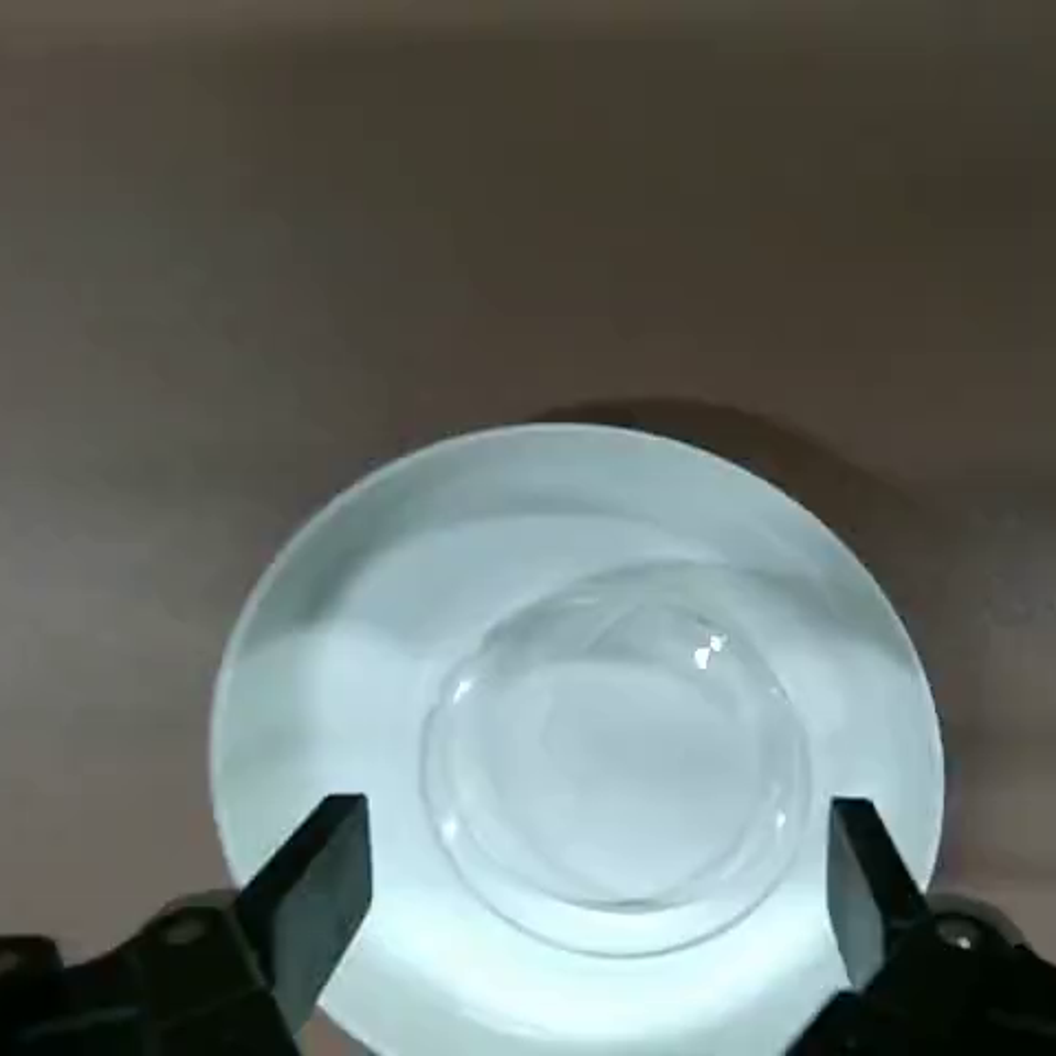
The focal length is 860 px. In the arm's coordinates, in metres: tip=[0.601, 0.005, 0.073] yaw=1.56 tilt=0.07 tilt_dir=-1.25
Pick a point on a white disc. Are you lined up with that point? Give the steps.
White disc: at (579, 738)
Spot straight below the gripper: (640, 691)
Offset right in the picture ≈ -0.017 m
Offset up in the picture ≈ -0.013 m
Picture right, in the arm's axes = (cos(yaw), sin(yaw)) = (cos(1.56), sin(1.56)) = (0.011, 1.000)
Picture up, in the arm's axes = (-sin(yaw), cos(yaw)) = (-1.000, 0.011)
Move = offset right × picture right + offset up × picture up = -0.017 × (0.011, 1.000) + (-0.013) × (-1.000, 0.011) = (0.013, -0.017) m
Goal = tip + move = (0.601, 0.005) + (0.013, -0.017) = (0.614, -0.012) m
Distance to move = √(0.013² + (-0.017)²) = 0.021 m
Lined up (within 0.02 m)? 0.021 ≥ 0.02, so no
